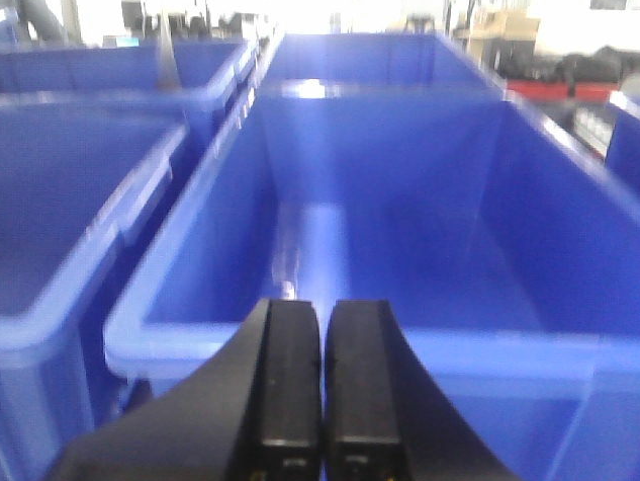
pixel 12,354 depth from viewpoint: 10 inches
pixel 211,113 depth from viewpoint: 22 inches
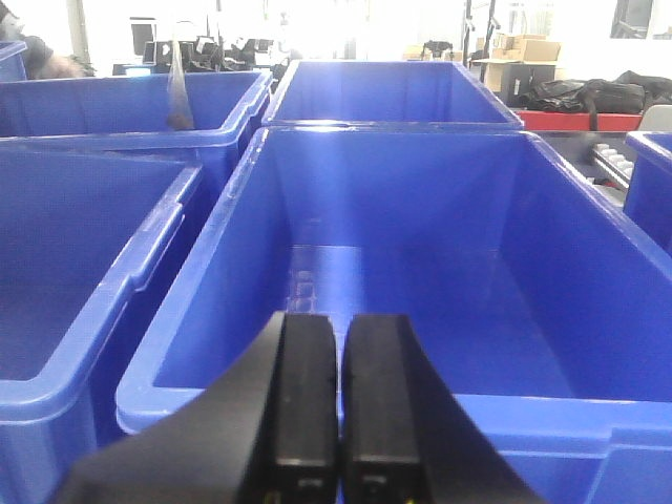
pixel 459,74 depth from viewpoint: 39 inches
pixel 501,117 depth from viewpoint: 28 inches
